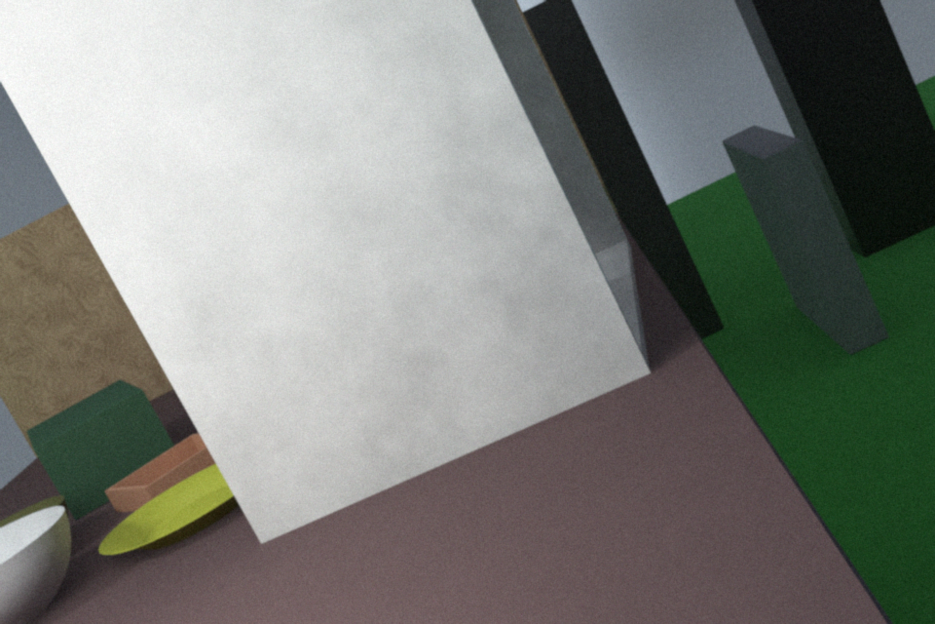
Input: the plate at column 173, row 514 further than 700 millimetres from cam
Return a boolean.
Output: True
Input: Is the point at column 367, row 6 nearer the camera than the point at column 142, row 458, or is it the reverse?
Output: The point at column 367, row 6
Input: Please compute the straight-line distance between the box at column 98, row 444 and the point at column 305, row 475. Use mm.
Output: Around 521 millimetres
Input: Q: distance between the plate at column 173, row 514 and the point at column 834, row 493, in mm?
Output: Around 1441 millimetres
Input: What's the camera depth reading for the box at column 98, row 444, in mm?
Output: Around 1309 millimetres
Input: How far from the point at column 72, row 547 is the point at column 263, row 478, in mm?
Output: Around 406 millimetres
Input: Give me the depth of the point at column 263, row 478. Use mm.
Output: Around 875 millimetres
Input: What's the camera depth reading for the point at column 510, row 360, in mm?
Output: Around 834 millimetres
